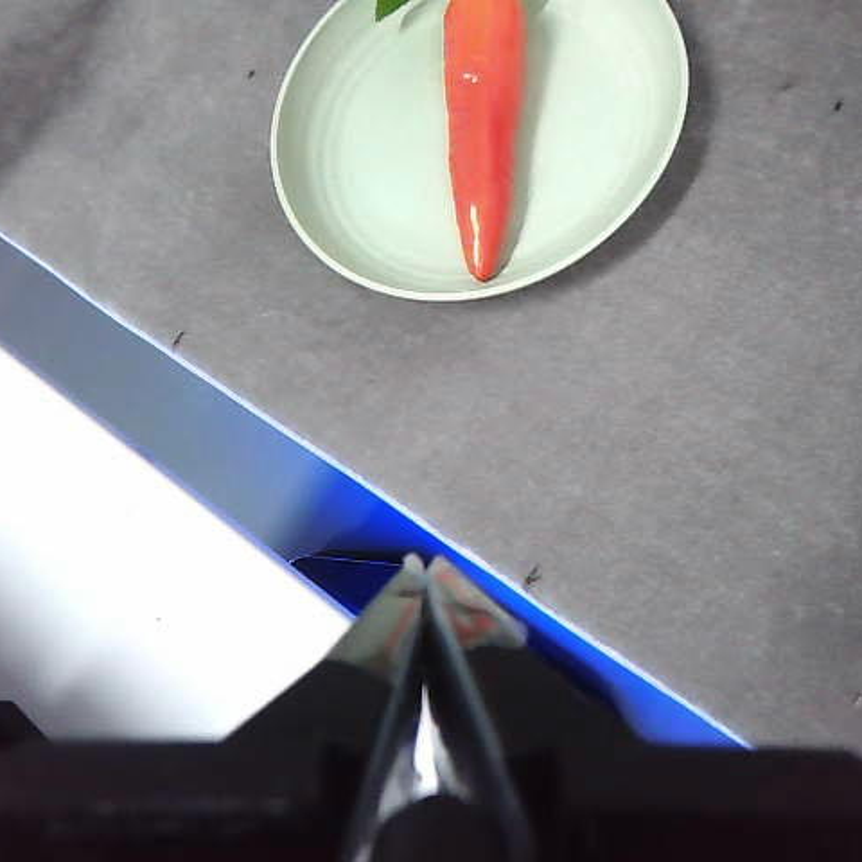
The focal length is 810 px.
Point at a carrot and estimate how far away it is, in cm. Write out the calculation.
Pixel: (485, 126)
Edges: (448, 141), (516, 141)
Span in the image = 516 - 448 = 68 px
True span ≈ 3.1 cm
Distance from the camera = focal length × true span / span in the image = 810 × 3.1 / 68 = 36.9 cm
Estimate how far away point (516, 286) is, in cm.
35.8
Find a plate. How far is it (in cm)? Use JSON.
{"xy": [361, 171], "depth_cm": 41.3}
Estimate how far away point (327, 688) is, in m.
0.09
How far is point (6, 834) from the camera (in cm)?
5.3
